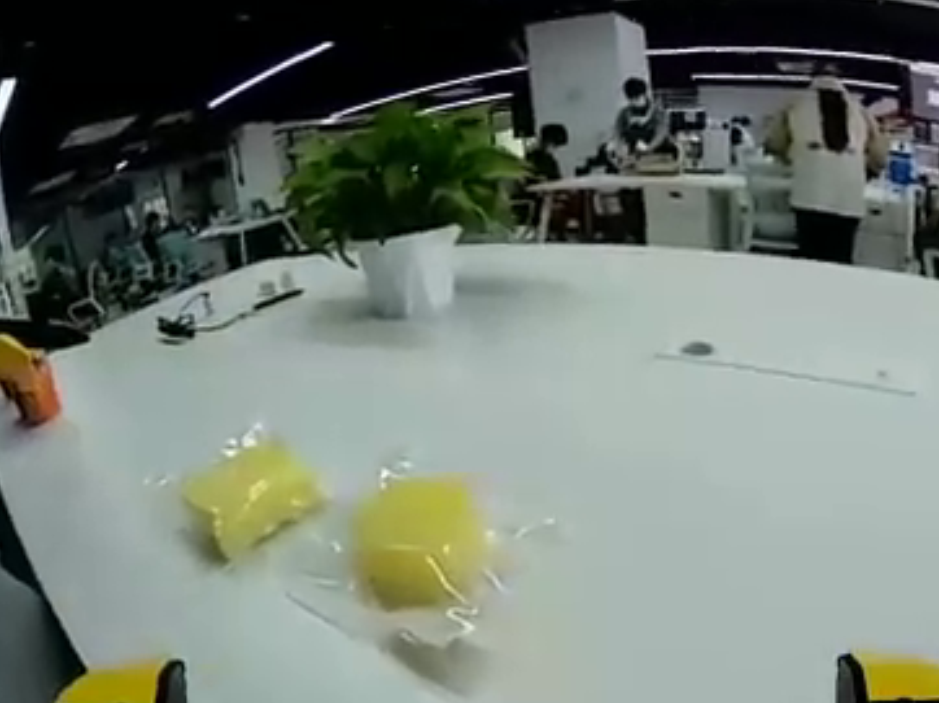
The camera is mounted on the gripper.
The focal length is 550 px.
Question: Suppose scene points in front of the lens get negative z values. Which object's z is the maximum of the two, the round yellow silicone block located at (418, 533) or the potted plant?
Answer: The round yellow silicone block.

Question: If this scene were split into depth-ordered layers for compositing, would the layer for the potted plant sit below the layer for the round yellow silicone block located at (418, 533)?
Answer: Yes.

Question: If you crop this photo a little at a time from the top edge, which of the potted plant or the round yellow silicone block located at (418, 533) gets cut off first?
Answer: The potted plant.

